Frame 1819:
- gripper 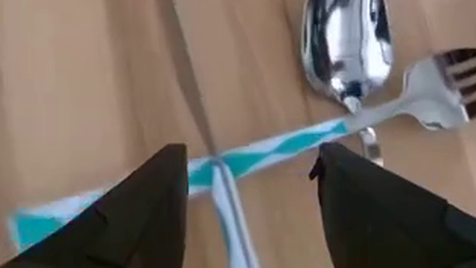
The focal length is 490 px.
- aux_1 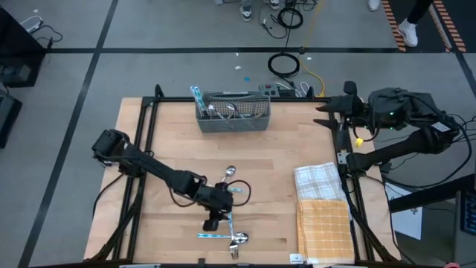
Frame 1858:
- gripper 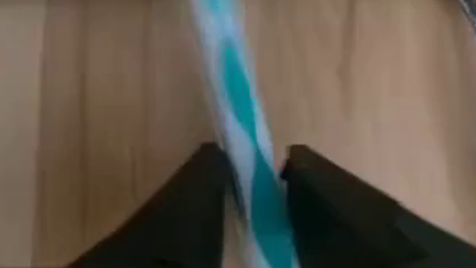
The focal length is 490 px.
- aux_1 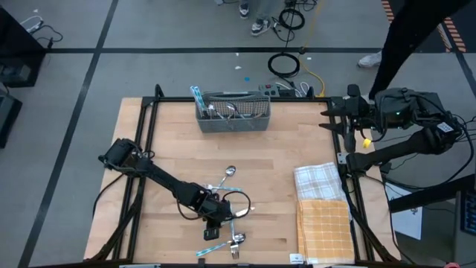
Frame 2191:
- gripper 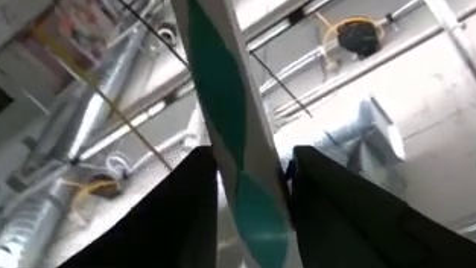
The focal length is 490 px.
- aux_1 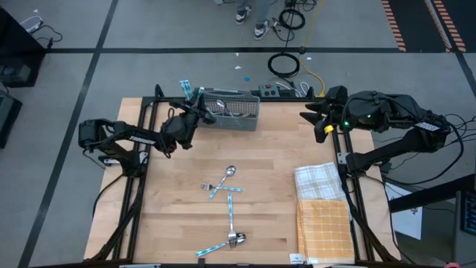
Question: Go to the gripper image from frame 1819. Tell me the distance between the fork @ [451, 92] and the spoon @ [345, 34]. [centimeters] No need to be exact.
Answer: 5 centimeters

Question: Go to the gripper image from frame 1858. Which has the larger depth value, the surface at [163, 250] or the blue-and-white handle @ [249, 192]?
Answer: the blue-and-white handle @ [249, 192]

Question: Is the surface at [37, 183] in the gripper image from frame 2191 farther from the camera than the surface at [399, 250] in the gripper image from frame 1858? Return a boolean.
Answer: true

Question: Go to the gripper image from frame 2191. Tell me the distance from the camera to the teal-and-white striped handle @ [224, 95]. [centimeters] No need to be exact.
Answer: 10 centimeters

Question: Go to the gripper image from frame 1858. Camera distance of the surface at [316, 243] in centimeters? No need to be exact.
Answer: 9 centimeters

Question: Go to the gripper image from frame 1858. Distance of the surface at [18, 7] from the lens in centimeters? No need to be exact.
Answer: 8 centimeters

